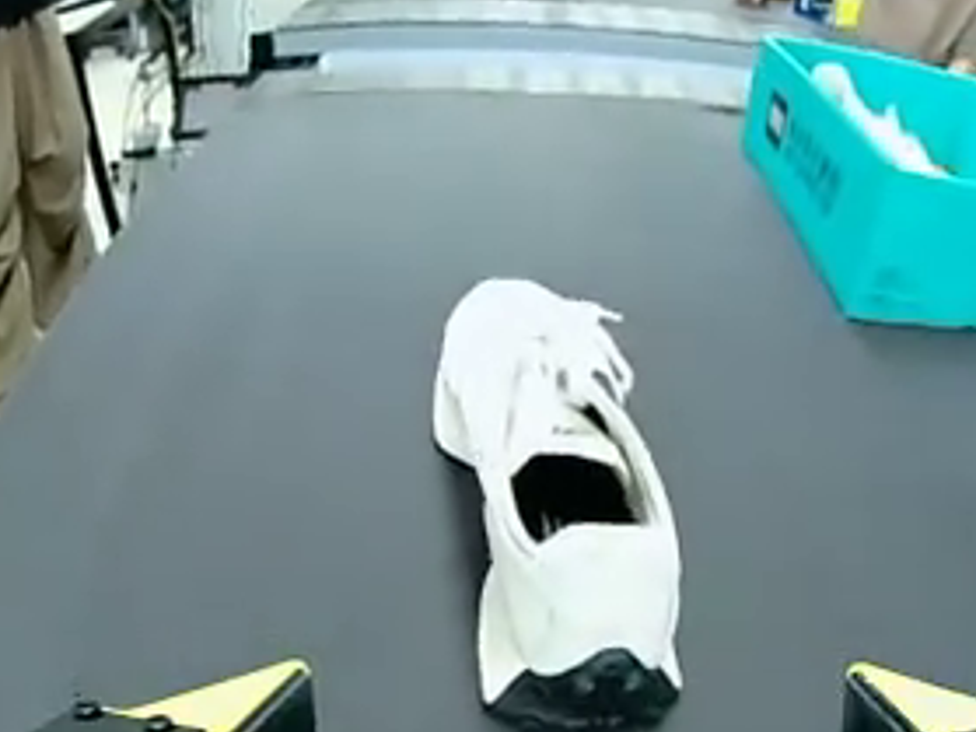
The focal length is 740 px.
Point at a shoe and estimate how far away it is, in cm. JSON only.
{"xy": [533, 380], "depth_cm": 35.9}
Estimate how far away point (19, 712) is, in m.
0.27
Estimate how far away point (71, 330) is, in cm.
48.5
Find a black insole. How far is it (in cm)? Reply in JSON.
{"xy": [564, 492], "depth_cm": 34.8}
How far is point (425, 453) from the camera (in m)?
0.43
